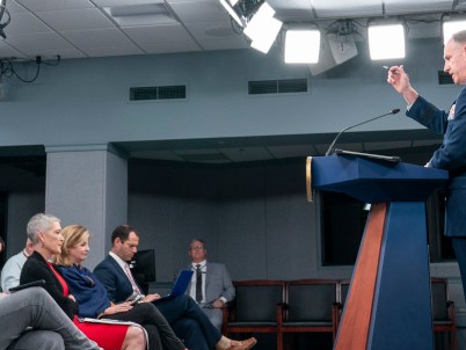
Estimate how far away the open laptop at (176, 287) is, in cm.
667.2
